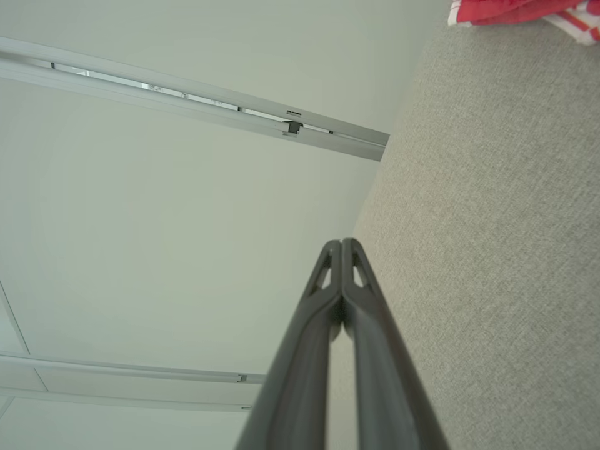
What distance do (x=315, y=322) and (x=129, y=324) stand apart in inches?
47.26

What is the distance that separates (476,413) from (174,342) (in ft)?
3.760

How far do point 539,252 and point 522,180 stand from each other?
44 mm

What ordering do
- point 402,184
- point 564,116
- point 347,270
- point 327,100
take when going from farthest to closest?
1. point 327,100
2. point 402,184
3. point 564,116
4. point 347,270

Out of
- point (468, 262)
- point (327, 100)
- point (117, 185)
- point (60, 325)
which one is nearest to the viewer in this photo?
point (468, 262)

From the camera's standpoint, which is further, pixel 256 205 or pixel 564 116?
pixel 256 205

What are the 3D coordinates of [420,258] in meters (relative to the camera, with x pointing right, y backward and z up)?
(0.103, -0.255, -0.029)

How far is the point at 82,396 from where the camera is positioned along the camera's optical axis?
4.145 ft

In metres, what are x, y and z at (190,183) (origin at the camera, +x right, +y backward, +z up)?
(-0.277, -0.814, 0.106)

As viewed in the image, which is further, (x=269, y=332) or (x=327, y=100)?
(x=269, y=332)

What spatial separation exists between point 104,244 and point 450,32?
3.182ft

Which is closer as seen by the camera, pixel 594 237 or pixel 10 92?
pixel 594 237

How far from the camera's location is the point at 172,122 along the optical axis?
0.733m

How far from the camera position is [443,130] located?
0.846 ft

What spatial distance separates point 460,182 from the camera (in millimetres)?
221

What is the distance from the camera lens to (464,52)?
249 millimetres

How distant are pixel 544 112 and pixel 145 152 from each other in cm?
80.6

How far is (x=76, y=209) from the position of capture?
2.818 feet

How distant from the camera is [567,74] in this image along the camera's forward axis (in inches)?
5.77

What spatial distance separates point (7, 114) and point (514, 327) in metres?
1.014

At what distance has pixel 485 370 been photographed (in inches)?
6.73

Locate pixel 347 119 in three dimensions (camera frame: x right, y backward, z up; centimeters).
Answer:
(11.3, -72.1, 25.0)

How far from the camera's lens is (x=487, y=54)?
21.5 cm
